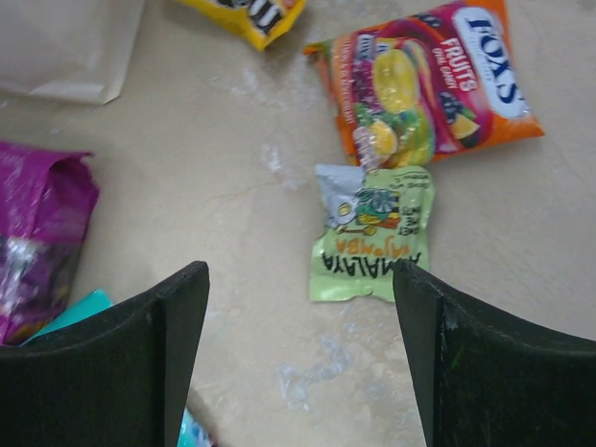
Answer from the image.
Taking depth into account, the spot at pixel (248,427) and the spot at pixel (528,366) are 26.3 centimetres apart.
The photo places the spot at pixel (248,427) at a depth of 27.6 centimetres.
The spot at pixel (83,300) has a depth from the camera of 24.8 centimetres.
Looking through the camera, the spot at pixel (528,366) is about 5.9 centimetres away.
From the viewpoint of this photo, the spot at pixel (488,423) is 7.4 centimetres away.
